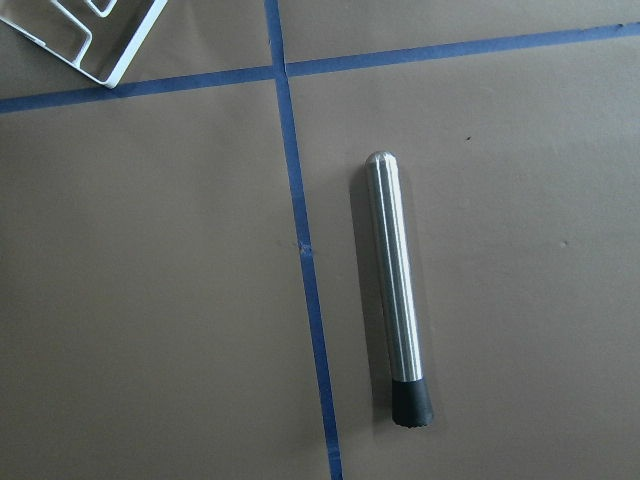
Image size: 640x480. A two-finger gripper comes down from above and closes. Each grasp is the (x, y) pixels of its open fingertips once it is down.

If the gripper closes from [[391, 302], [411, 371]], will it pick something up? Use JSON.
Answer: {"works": false, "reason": "too_narrow"}

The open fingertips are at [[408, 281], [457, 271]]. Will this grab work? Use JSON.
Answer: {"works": false, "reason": "finger_hits_object"}

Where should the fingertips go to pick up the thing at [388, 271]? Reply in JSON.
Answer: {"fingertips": [[372, 307], [421, 297]]}

